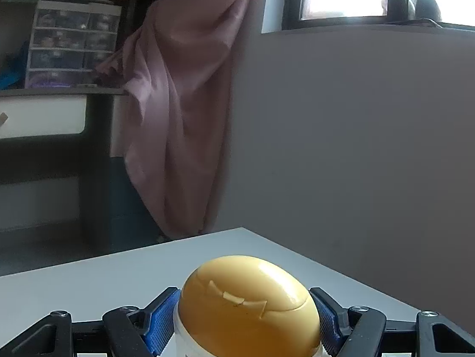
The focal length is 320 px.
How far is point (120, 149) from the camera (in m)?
1.01
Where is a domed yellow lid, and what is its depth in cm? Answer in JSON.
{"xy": [243, 308], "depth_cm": 10.8}
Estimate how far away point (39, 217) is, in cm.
134.5
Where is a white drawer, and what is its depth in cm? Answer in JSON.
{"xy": [38, 115], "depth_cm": 78.1}
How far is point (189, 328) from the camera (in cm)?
11.1
